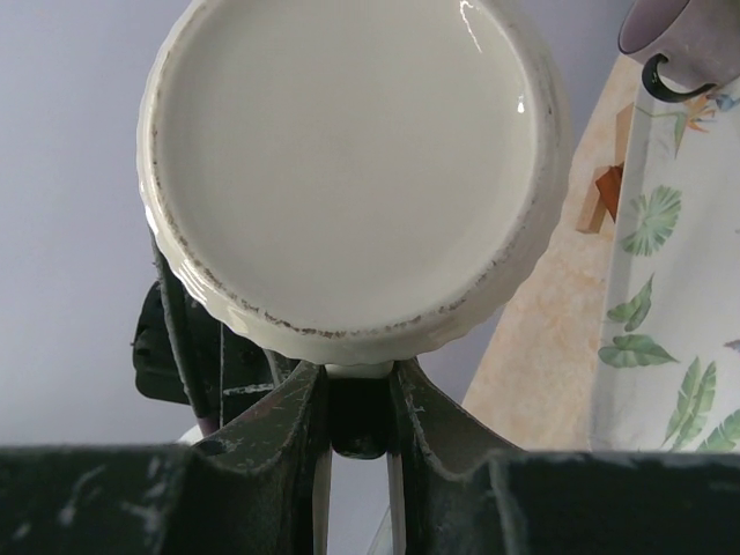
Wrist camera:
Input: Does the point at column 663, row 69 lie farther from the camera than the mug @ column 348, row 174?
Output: yes
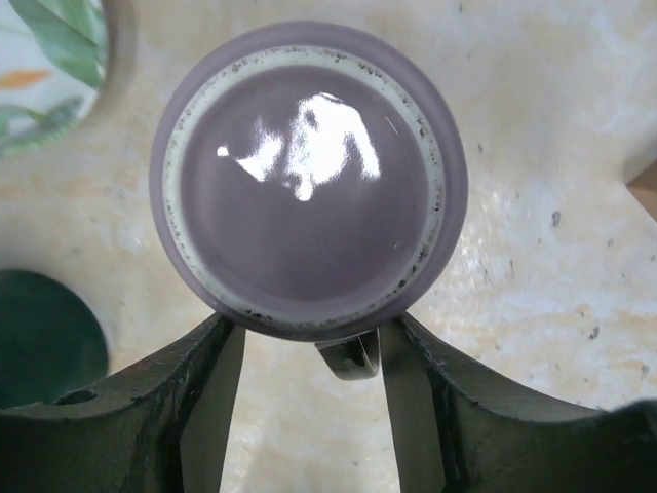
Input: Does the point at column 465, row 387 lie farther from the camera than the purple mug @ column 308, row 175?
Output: no
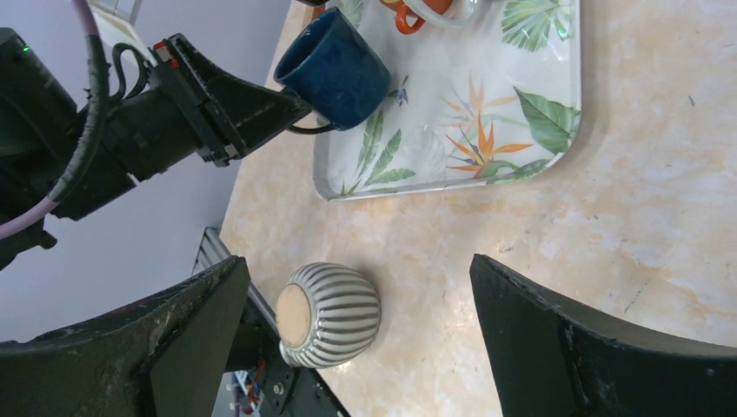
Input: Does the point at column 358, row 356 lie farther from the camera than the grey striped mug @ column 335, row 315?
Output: yes
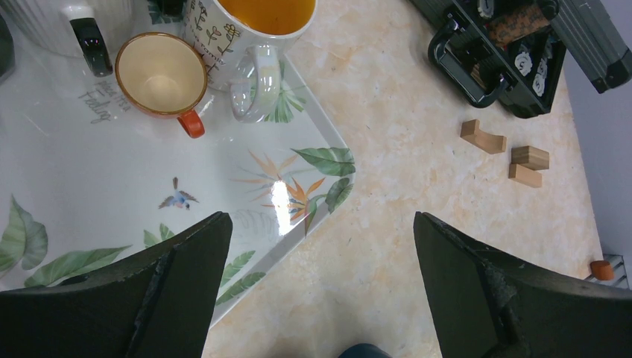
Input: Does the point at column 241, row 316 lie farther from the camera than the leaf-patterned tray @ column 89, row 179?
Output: yes
